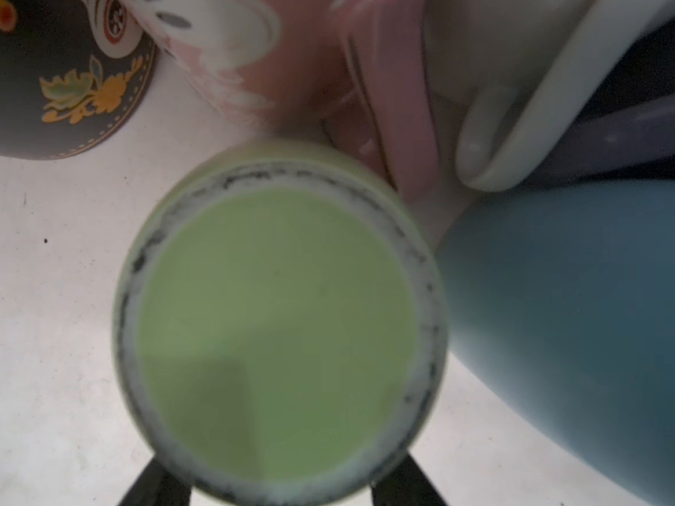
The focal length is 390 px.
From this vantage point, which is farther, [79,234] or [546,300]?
[79,234]

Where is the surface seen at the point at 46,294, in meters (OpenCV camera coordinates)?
(-0.129, 0.017, 0.156)

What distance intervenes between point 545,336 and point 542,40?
7.3cm

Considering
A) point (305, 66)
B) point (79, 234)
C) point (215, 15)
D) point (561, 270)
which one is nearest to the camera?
point (215, 15)

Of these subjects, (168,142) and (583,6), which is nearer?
(583,6)

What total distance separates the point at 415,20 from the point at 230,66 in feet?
0.128

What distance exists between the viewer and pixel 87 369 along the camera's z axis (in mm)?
161

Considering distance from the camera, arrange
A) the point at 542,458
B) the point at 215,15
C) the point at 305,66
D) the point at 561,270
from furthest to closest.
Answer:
the point at 542,458 > the point at 561,270 > the point at 305,66 > the point at 215,15

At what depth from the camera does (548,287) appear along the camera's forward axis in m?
0.111

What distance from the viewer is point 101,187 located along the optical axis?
0.509ft

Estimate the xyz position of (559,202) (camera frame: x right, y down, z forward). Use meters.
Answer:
(0.065, -0.015, 0.126)

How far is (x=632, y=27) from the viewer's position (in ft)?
0.311

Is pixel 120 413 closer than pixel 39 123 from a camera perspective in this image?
No

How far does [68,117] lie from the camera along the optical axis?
0.120 metres

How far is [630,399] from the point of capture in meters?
0.089

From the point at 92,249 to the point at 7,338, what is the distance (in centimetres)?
5.4

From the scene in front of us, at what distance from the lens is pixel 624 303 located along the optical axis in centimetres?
9.2

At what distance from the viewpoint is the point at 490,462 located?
18.6cm

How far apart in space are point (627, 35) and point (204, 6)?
3.71 inches

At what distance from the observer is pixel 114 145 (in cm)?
15.4

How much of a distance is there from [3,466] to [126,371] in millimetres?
158

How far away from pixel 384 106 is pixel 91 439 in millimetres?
179

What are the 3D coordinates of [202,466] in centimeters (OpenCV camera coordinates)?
(-2.6, 3.8, 7.3)
